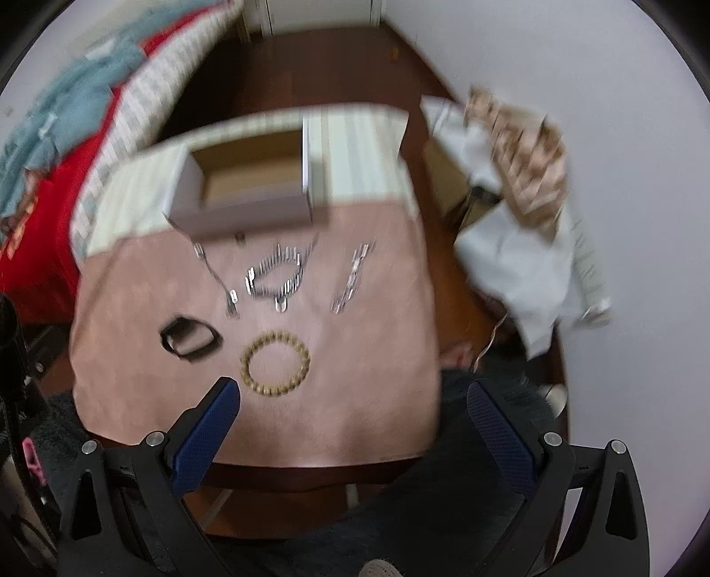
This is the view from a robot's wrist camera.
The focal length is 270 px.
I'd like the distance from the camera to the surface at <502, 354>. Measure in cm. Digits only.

72.6

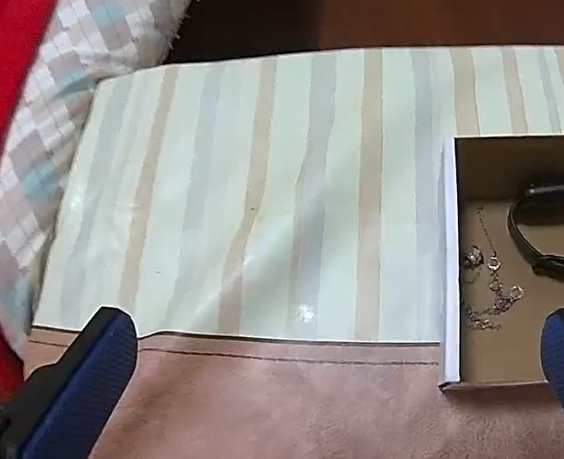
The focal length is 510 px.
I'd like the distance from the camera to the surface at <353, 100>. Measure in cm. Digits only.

33.8

